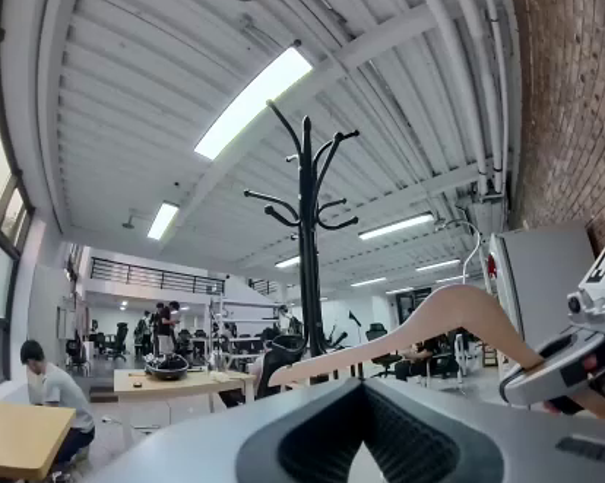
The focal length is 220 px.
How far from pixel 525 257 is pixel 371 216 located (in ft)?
8.086

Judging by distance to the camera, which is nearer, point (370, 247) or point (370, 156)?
point (370, 156)

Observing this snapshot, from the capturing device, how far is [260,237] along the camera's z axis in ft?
13.287

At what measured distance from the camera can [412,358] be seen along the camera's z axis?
2.229 m

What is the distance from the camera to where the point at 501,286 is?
91.3 cm

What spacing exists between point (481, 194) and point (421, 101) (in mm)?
1518

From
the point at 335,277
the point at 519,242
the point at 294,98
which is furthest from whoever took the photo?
the point at 335,277

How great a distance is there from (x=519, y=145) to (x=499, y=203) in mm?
1052

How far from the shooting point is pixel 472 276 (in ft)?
11.364

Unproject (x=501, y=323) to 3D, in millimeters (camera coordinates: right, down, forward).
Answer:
(165, 65, 127)

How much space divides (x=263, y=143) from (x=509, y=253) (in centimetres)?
223.5

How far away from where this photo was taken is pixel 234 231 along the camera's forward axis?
3.815 metres

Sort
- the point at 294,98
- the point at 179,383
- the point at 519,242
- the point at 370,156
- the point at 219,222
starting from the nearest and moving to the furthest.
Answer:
the point at 519,242, the point at 179,383, the point at 294,98, the point at 370,156, the point at 219,222

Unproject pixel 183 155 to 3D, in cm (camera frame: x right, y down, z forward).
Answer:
(-126.5, -91.1, 227.6)

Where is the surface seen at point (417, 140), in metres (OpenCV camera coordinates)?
(1.164, -1.136, 2.095)

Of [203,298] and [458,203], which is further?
[203,298]

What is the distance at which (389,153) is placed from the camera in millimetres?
2258

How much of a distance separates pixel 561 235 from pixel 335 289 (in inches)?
149.60

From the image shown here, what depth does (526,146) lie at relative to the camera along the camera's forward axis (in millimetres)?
1336

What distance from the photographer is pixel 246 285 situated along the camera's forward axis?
14.935ft

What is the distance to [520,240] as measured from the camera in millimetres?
849

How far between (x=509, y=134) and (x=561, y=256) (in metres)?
1.448
